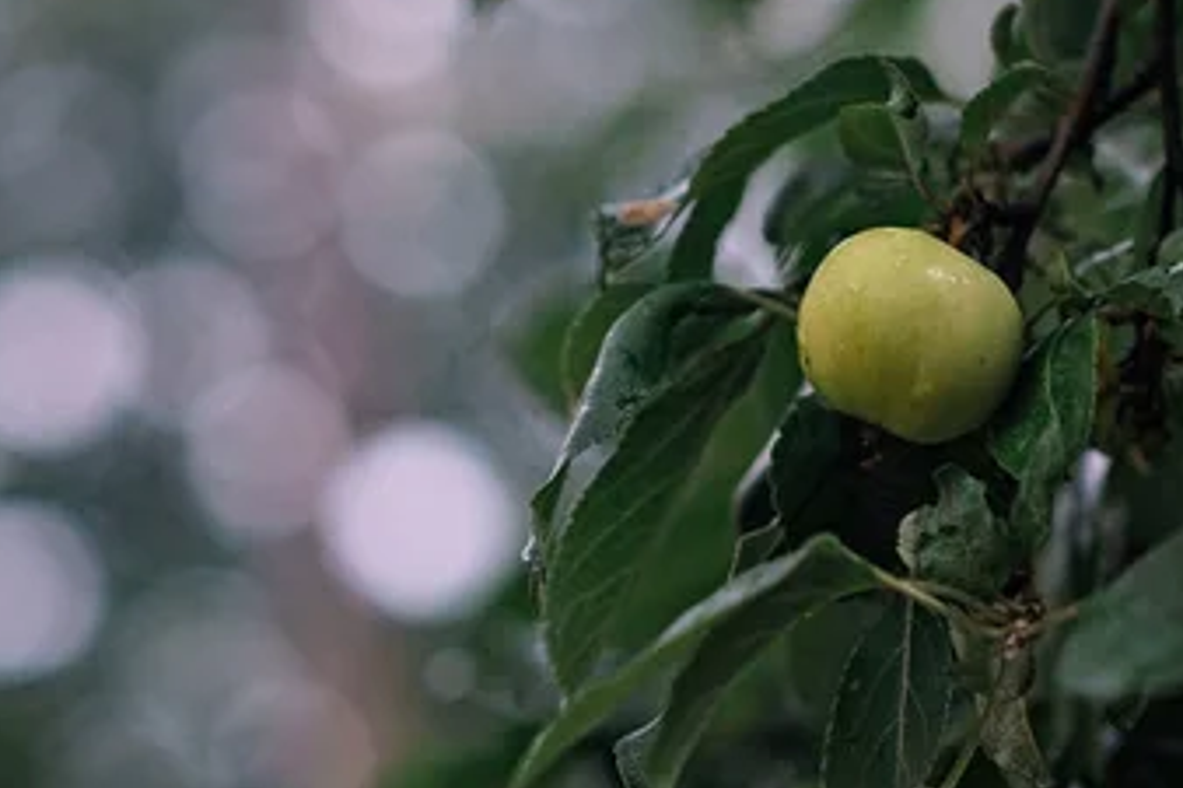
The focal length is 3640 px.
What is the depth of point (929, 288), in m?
0.663
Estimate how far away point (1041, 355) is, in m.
0.672
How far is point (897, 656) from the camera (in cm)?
66.9
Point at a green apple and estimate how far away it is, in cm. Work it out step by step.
Position in the image: (908, 334)
Edge pixels: (810, 281), (1009, 386)
Apparent size = sqrt((1009 - 810)^2 + (386 - 281)^2) = 225 px
Real size ≈ 4.1 cm
Distance = focal length * real size / apparent size = 3640 * 4.1 / 225 = 66.3 cm
